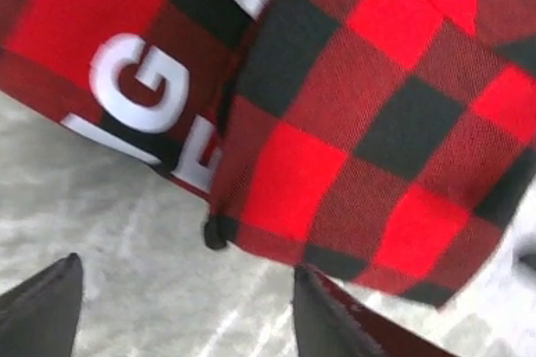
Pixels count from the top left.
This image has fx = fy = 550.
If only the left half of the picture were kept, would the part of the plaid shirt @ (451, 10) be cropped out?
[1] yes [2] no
1

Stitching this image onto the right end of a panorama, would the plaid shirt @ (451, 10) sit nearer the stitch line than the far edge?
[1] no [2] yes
1

